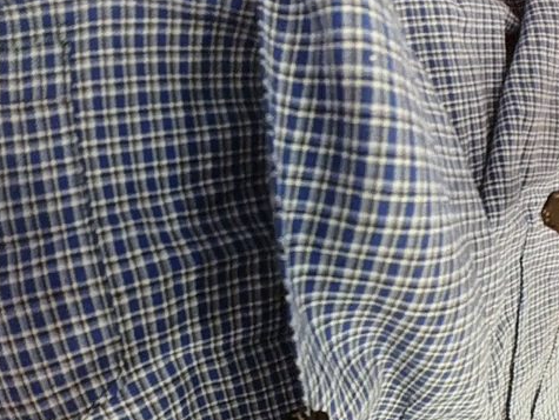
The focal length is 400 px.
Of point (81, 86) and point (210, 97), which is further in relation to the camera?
point (210, 97)

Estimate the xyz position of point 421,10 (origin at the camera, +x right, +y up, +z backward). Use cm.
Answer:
(6.9, 9.9, -17.0)

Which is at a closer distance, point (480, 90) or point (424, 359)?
point (424, 359)

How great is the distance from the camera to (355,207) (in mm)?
99

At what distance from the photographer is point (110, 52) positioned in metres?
0.108

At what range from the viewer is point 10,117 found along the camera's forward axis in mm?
95

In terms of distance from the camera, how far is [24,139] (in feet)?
0.324

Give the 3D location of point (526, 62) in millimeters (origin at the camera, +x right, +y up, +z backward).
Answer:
(143, 88, -191)

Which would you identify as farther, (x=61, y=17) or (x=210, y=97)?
(x=210, y=97)

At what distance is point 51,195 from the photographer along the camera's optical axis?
10.1cm

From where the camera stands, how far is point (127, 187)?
0.115m

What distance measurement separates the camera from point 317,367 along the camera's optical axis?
0.393 feet

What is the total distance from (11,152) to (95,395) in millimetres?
76

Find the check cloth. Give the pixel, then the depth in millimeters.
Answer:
(153, 166), 120 millimeters

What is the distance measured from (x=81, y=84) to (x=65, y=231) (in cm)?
4.4

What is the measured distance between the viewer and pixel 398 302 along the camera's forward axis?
0.362 feet

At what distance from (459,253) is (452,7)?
0.449 ft

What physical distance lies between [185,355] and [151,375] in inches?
0.54
